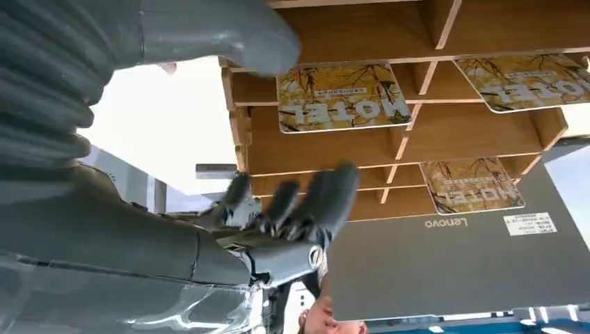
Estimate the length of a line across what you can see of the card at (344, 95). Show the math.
Real span ≈ 5.4 cm
Endpoints: (278, 99), (401, 92)
Span in the image = √((401 - 278)² + (99 - 92)²) = 123 px
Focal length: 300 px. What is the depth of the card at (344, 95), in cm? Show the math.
Distance = focal length · real span / span in the image = 300 · 5.4 / 123 = 13.2 cm
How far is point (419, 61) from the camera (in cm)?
14.3
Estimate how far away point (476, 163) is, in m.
0.200
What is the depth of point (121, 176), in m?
1.343
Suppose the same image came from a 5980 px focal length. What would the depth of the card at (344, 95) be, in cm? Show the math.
Distance = focal length · real span / span in the image = 5980 · 5.4 / 123 = 262.5 cm
